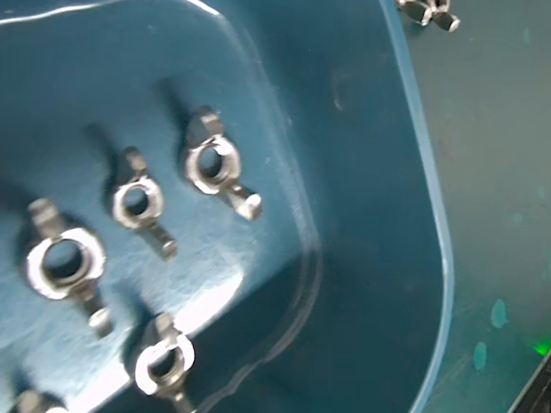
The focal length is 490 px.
| which farther the box at (435,232) vs the bench at (536,173) | the bench |
| farther object (the surface at (465,99) | the surface at (531,215)) | the surface at (531,215) |
| estimated depth of the surface at (299,33) | 16.3 cm |
| the surface at (327,260)/the surface at (88,314) farther from lens | the surface at (327,260) |
| closer: the surface at (308,41) or the surface at (461,334) | the surface at (308,41) |
| distance between the surface at (299,33) and the box at (435,232) | 7.8 cm |
